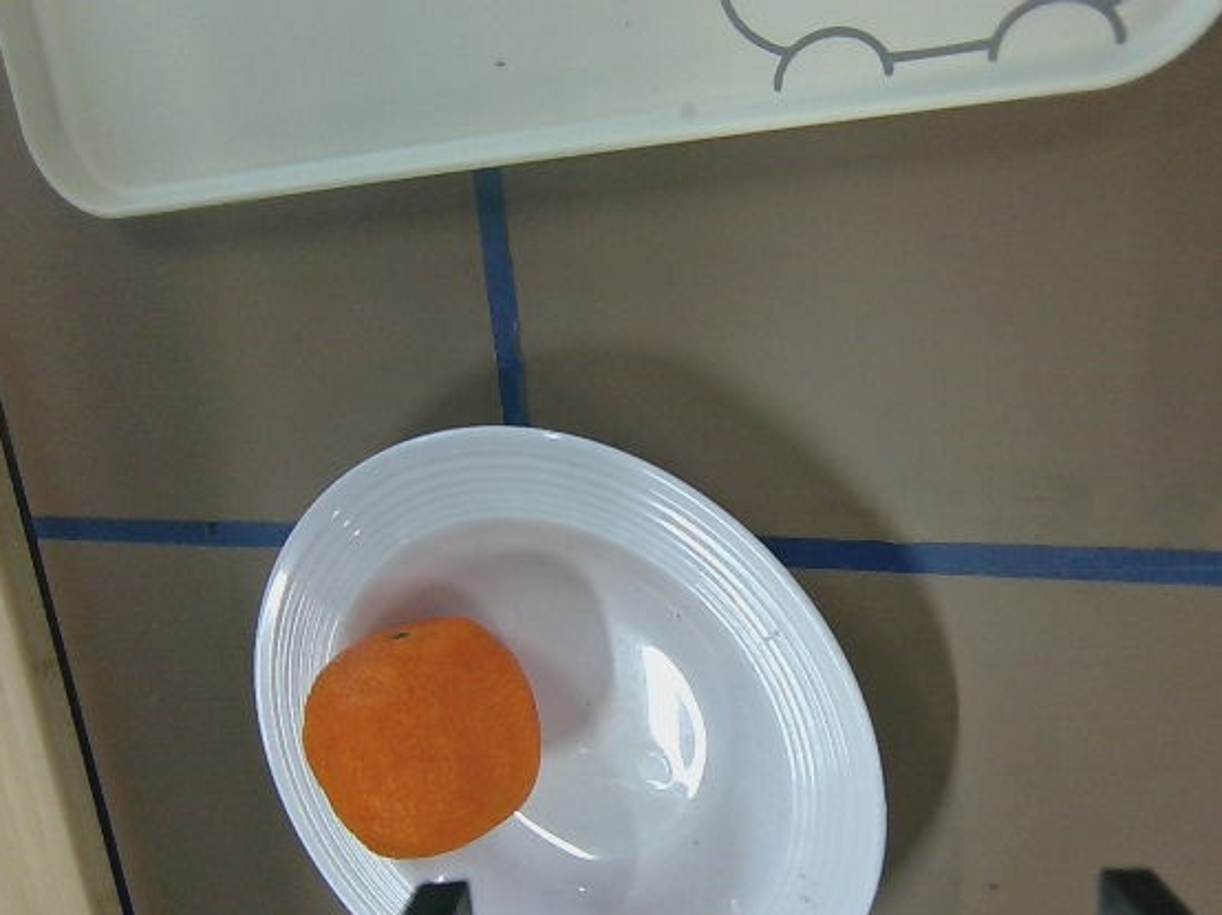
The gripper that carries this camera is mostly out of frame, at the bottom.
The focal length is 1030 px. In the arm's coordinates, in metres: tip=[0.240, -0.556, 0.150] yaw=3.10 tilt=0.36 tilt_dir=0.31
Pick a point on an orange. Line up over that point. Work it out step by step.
Orange: pixel (422, 733)
Going straight down, the gripper lands at: (924, 603)
Gap right in the picture ≈ -0.138 m
Gap up in the picture ≈ -0.034 m
Picture right, in the arm's axes = (cos(yaw), sin(yaw)) = (cos(3.10), sin(3.10)) = (-0.999, 0.042)
Picture up, in the arm's axes = (-sin(yaw), cos(yaw)) = (-0.042, -0.999)
Move = gap right * picture right + gap up * picture up = -0.138 * (-0.999, 0.042) + (-0.034) * (-0.042, -0.999) = (0.139, 0.028) m
Goal = tip + move = (0.240, -0.556) + (0.139, 0.028) = (0.379, -0.528) m
Length of the move = sqrt(0.139^2 + 0.028^2) = 0.142 m
Lined up already (within 0.02 m)? 0.142 >= 0.02, so no
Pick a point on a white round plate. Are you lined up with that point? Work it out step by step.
White round plate: pixel (678, 887)
Going straight down, the gripper lands at: (924, 603)
Gap right in the picture ≈ -0.080 m
Gap up in the picture ≈ -0.106 m
Picture right, in the arm's axes = (cos(yaw), sin(yaw)) = (cos(3.10), sin(3.10)) = (-0.999, 0.042)
Picture up, in the arm's axes = (-sin(yaw), cos(yaw)) = (-0.042, -0.999)
Move = gap right * picture right + gap up * picture up = -0.080 * (-0.999, 0.042) + (-0.106) * (-0.042, -0.999) = (0.084, 0.103) m
Goal = tip + move = (0.240, -0.556) + (0.084, 0.103) = (0.324, -0.453) m
Length of the move = sqrt(0.084^2 + 0.103^2) = 0.133 m
Lined up (within 0.02 m)? 0.133 >= 0.02, so no
